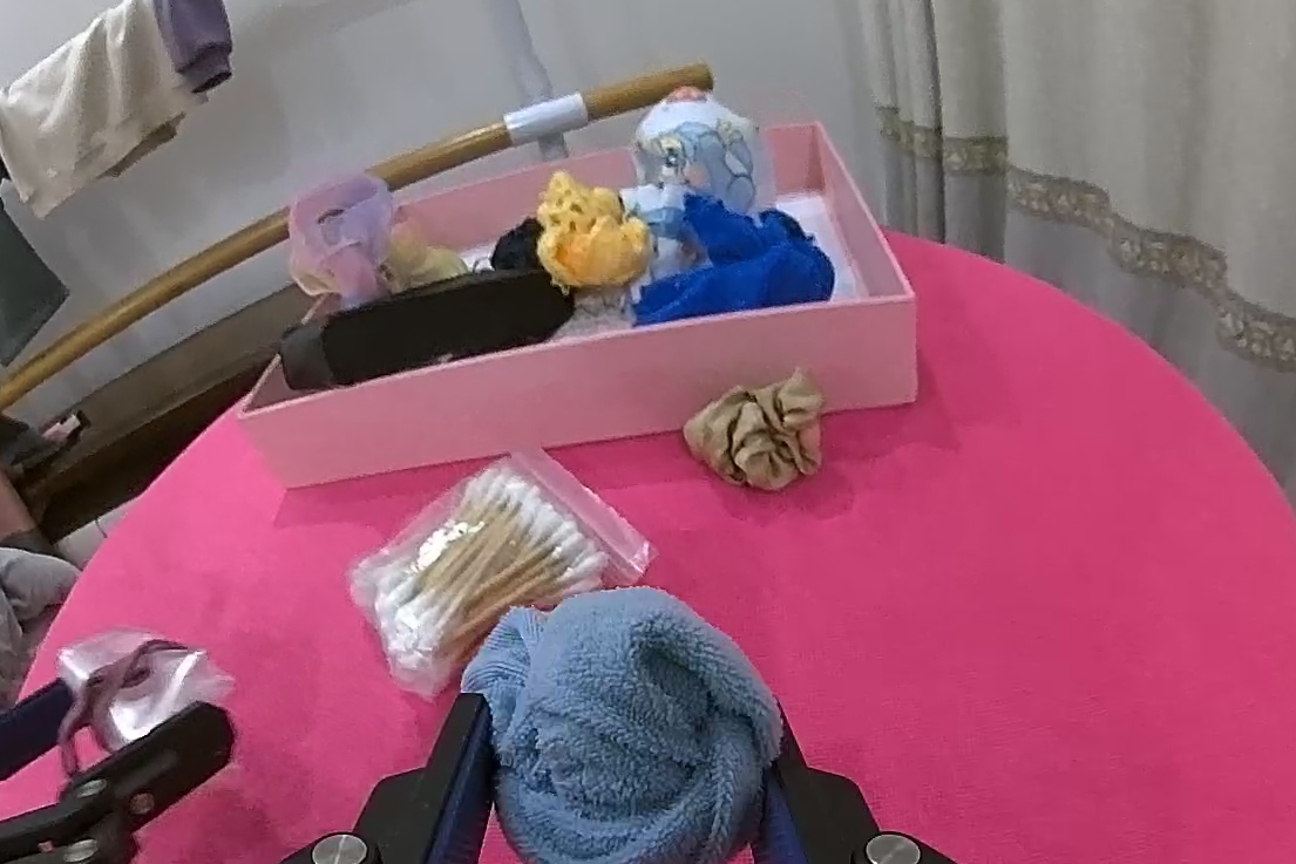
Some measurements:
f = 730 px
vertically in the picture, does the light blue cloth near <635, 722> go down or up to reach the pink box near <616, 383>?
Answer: up
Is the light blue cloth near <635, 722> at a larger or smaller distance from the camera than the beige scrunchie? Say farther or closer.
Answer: closer
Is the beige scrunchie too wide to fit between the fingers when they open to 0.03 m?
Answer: Yes
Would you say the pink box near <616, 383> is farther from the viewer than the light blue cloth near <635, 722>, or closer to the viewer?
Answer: farther
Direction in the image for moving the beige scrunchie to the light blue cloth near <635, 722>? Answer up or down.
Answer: down
